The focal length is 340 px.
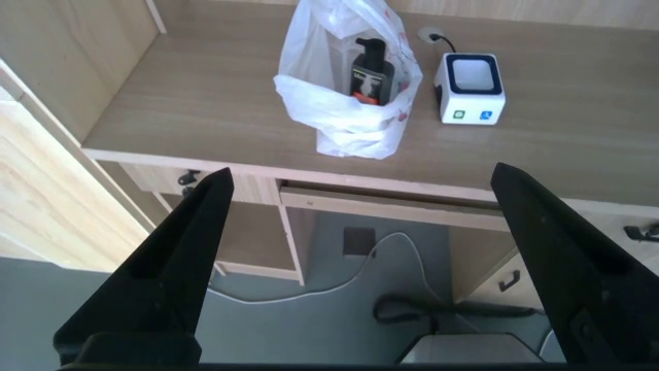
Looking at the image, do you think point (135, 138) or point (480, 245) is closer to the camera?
point (135, 138)

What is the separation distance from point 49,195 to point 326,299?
2.624ft

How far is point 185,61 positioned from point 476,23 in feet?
2.093

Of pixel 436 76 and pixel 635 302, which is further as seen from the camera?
pixel 436 76

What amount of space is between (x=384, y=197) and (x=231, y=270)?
0.747 metres

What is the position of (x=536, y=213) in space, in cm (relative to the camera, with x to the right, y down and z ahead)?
(6.2, 0.6, 10.1)

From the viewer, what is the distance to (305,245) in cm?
108.2

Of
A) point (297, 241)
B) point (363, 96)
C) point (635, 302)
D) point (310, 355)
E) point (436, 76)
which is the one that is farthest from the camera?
point (310, 355)

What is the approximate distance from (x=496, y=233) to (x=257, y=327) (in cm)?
76.7

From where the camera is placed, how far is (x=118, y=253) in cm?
96.0

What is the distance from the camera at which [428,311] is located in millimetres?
1111

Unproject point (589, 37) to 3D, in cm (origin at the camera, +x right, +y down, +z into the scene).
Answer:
(57.0, -34.2, 74.0)

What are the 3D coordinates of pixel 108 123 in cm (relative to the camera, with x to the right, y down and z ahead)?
(-38.2, -12.4, 59.3)

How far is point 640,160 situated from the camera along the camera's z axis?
1.818 ft

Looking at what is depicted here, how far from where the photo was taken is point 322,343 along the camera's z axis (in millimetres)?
1068

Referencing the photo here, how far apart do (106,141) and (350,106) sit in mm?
419

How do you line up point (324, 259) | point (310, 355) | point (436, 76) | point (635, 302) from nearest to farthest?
point (635, 302), point (436, 76), point (310, 355), point (324, 259)

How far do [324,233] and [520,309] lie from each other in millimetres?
694

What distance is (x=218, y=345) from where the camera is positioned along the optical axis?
3.521 ft

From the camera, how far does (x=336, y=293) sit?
1.153 m

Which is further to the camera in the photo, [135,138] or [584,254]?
[135,138]

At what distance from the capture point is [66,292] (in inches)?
46.41

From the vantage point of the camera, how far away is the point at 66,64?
1.720 feet
